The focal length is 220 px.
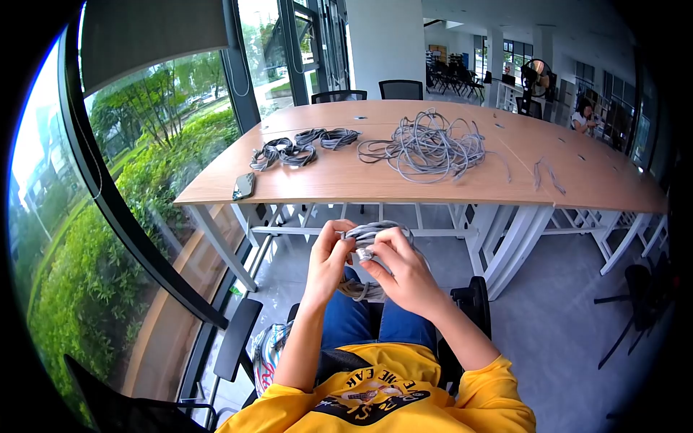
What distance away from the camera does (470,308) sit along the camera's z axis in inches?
18.71

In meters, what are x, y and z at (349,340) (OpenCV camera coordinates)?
(0.006, 0.308, 0.495)

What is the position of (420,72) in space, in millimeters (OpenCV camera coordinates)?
(778, -1530, 1897)

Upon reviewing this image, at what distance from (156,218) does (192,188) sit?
0.61 m

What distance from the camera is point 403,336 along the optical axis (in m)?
0.50

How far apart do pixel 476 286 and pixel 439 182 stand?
1.026ft

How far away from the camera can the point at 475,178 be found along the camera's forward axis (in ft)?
1.99

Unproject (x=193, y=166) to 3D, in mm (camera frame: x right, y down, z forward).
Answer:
(-1229, -405, 1440)

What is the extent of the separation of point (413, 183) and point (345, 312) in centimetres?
40.8

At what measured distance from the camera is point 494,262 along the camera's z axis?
2.795 ft

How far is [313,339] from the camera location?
0.926 ft

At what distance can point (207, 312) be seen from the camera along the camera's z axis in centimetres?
91.6

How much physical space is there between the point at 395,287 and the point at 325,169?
541mm

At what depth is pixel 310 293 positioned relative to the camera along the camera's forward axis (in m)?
0.28

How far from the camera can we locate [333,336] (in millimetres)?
509

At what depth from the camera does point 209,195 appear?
0.65 m

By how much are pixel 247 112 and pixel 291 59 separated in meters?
1.26
